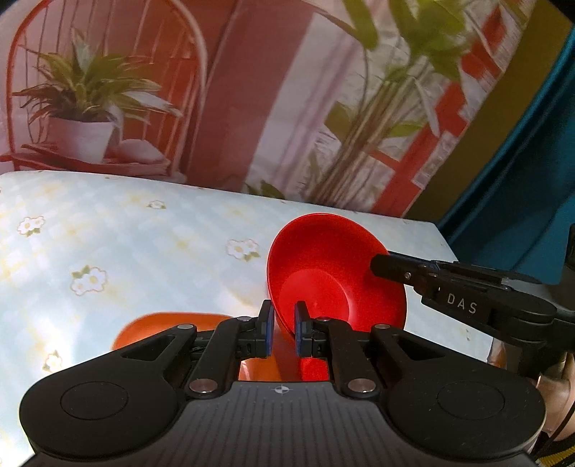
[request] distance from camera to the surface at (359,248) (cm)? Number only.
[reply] 21
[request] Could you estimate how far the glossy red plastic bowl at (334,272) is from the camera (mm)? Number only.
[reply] 221
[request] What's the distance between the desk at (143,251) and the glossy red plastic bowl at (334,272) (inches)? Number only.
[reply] 9
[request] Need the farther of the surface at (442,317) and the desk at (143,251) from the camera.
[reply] surface at (442,317)
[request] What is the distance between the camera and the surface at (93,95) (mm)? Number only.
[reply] 301
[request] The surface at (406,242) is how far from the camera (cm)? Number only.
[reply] 51
